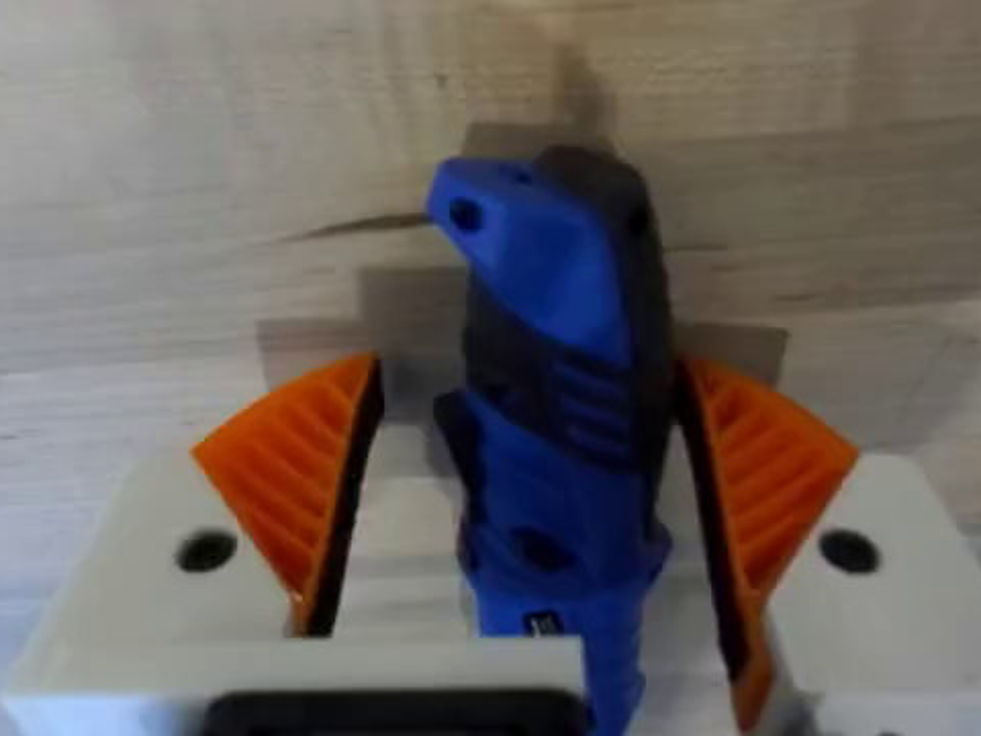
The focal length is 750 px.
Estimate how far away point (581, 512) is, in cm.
17.1
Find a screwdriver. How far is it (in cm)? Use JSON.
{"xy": [548, 409], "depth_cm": 14.0}
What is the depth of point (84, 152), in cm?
15.0
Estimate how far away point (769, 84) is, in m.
0.14
